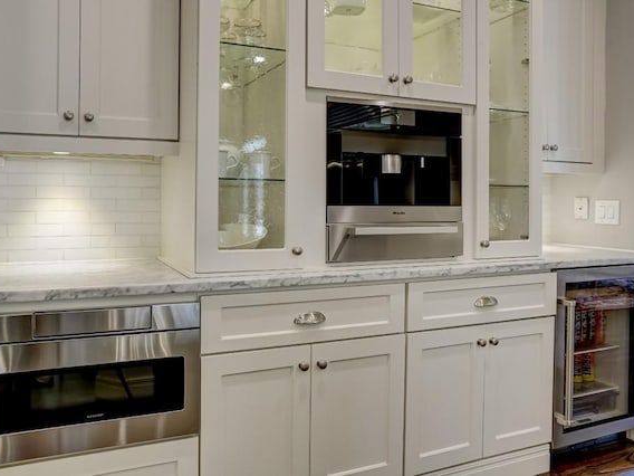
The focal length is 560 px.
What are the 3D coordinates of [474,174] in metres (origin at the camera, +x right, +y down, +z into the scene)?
(0.67, -0.27, 2.37)

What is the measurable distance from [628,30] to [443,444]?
7.42ft

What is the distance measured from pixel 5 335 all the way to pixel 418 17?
1868 millimetres

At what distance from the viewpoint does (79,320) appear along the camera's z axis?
1.64 metres

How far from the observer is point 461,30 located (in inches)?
91.9

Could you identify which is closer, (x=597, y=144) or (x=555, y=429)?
(x=555, y=429)

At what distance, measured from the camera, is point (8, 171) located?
2114 mm

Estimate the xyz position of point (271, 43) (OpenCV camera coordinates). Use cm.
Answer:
(-16, -71, 203)

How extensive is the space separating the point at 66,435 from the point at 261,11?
156 centimetres

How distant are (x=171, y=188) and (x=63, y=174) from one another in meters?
0.44

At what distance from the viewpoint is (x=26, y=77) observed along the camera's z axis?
1844 mm

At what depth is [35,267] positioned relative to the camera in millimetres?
2081

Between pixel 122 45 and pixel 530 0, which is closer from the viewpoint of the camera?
pixel 122 45

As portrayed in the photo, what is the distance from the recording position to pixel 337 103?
83.3 inches

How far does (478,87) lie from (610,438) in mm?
1857

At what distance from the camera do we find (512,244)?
2.45 metres

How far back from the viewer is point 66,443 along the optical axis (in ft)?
5.43

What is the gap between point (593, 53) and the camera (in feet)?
9.71

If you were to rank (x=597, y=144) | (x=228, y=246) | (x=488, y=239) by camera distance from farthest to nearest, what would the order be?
(x=597, y=144) > (x=488, y=239) > (x=228, y=246)

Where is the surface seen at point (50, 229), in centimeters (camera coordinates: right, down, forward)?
(-105, -3, 218)

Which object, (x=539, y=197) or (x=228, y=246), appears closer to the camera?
(x=228, y=246)

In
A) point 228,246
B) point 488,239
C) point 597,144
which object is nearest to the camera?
point 228,246

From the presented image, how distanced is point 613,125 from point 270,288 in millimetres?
2151
